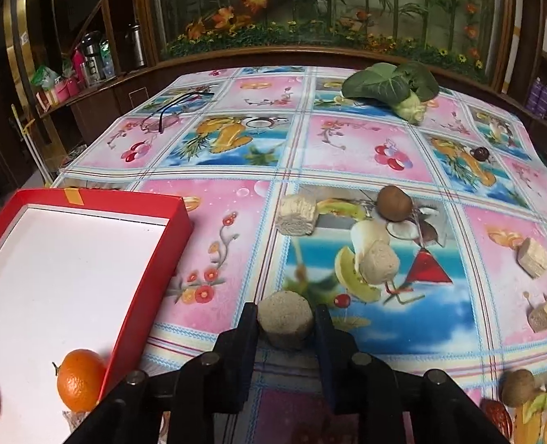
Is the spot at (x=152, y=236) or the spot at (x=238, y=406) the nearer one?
the spot at (x=238, y=406)
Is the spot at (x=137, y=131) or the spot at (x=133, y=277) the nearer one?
the spot at (x=133, y=277)
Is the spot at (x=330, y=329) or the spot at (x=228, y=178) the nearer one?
the spot at (x=330, y=329)
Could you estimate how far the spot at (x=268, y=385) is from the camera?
approximately 10.1 cm
